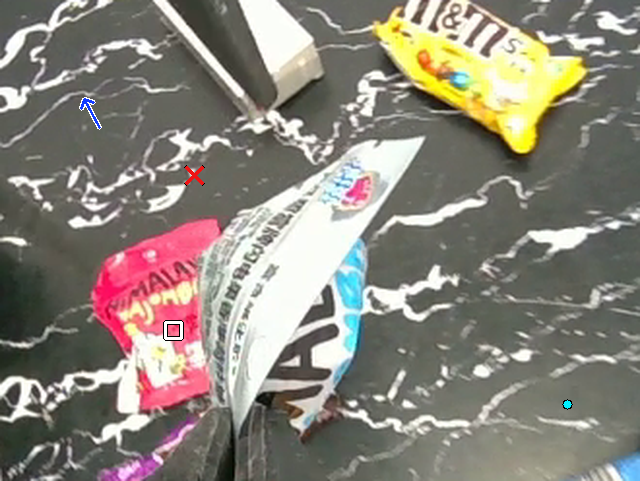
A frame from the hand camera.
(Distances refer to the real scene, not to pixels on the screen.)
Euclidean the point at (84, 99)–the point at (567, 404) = 36 cm.
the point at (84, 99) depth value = 52 cm.
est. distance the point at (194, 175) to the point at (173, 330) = 10 cm.
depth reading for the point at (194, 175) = 48 cm.
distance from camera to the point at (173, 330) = 43 cm.
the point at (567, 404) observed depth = 38 cm.
